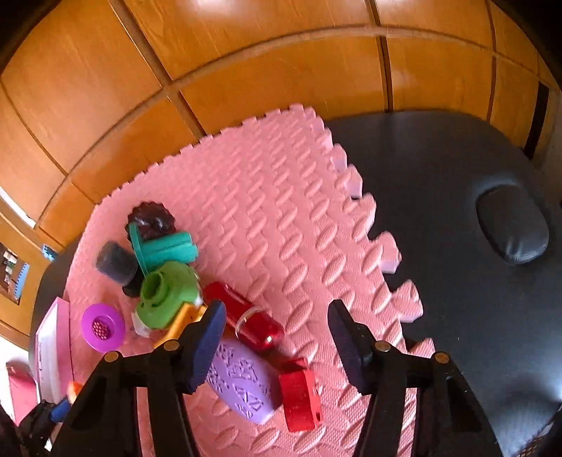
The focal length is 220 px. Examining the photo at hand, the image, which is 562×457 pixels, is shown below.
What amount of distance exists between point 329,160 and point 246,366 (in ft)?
0.723

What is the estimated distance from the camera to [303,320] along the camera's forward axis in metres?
0.150

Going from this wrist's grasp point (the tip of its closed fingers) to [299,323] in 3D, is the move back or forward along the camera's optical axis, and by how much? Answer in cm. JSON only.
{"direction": "forward", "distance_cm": 2.0}

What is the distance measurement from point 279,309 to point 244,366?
53 millimetres

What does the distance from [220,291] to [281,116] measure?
30.5 centimetres

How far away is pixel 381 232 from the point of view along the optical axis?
6.61 inches

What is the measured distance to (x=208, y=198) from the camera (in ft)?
0.844

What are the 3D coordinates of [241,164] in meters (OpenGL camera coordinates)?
(-0.047, 0.108, -0.274)

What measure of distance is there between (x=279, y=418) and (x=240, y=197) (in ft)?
0.717

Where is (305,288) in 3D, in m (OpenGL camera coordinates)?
(0.022, -0.033, -0.163)

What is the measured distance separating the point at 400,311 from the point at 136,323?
0.717 feet

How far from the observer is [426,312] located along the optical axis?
0.403 feet

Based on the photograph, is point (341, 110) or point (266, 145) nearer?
point (266, 145)

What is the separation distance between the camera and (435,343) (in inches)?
4.28

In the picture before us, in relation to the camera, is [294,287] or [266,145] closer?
[294,287]

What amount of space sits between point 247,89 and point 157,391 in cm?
40.4

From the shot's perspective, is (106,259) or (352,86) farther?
(352,86)

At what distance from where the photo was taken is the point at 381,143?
235 millimetres

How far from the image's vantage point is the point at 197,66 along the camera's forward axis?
0.250 m

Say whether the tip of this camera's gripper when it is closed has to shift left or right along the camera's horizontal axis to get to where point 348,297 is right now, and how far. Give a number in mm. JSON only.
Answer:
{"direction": "right", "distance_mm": 52}

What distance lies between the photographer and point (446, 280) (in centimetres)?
12.9

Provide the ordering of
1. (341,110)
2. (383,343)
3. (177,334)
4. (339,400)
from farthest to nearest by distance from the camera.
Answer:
(341,110) > (177,334) > (339,400) > (383,343)

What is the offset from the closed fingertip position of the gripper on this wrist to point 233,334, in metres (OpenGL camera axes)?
(-0.031, -0.025, -0.011)

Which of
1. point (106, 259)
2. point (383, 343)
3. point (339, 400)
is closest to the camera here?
point (383, 343)

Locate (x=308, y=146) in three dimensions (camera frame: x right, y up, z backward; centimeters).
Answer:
(4.1, 12.6, -25.4)

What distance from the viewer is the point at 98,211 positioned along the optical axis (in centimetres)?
40.0

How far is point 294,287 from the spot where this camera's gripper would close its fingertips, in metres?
0.040
